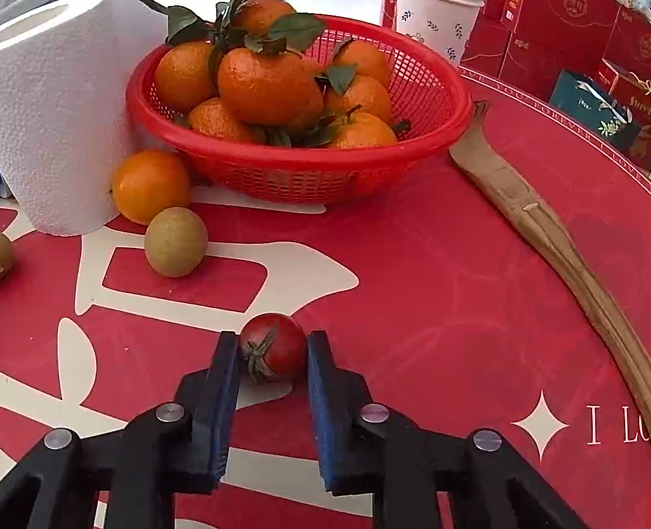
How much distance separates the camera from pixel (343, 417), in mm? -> 82
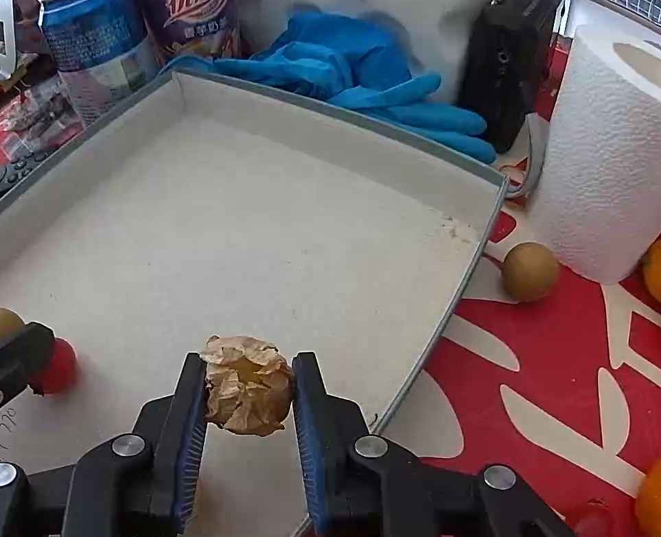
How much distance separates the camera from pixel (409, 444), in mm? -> 143
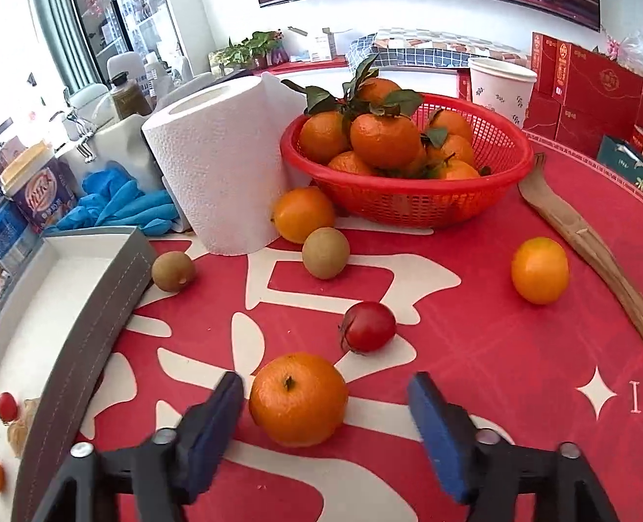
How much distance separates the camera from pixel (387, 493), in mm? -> 88
